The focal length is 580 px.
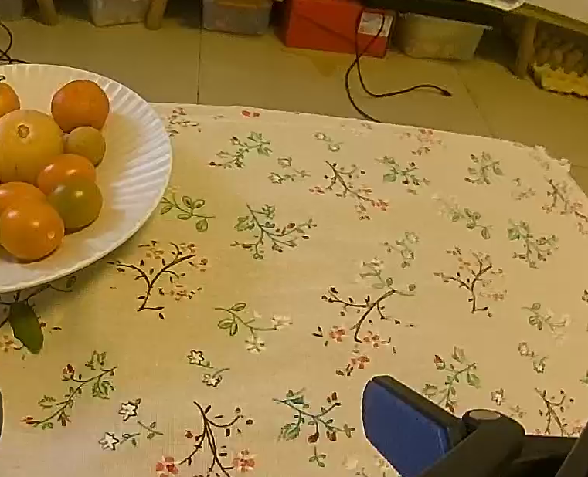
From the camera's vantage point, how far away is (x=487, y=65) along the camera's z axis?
4.302 feet

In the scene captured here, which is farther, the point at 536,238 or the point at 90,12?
the point at 90,12

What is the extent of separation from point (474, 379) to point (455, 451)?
0.806 feet

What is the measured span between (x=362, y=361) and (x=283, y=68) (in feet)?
2.978

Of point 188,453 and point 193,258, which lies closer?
point 188,453

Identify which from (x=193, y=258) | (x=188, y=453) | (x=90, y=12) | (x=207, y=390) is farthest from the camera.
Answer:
(x=90, y=12)

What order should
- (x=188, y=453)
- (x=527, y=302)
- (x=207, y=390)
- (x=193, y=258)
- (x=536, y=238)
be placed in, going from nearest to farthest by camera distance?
1. (x=188, y=453)
2. (x=207, y=390)
3. (x=193, y=258)
4. (x=527, y=302)
5. (x=536, y=238)

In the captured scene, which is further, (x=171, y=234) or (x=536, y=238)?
(x=536, y=238)

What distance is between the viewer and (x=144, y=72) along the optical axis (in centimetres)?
101.9

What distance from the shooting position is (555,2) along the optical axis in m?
1.109

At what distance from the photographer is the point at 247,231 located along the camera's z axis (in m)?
0.354

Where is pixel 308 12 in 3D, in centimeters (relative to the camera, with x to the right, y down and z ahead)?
(4.3, -46.1, 112.0)

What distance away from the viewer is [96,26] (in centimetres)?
110.9

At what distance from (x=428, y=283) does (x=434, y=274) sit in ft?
0.034

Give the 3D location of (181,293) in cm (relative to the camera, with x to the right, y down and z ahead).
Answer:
(-6.2, 3.0, 31.1)

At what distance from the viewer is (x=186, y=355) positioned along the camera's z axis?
28.5 centimetres

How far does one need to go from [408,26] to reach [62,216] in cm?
107.6

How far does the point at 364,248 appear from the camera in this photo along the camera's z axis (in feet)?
1.185

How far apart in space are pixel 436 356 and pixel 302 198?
13.6 centimetres

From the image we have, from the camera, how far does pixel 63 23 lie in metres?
1.104

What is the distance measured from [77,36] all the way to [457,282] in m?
1.001

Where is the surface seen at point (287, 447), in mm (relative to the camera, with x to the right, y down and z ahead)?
(0, 99, 261)

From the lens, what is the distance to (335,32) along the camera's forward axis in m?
1.153
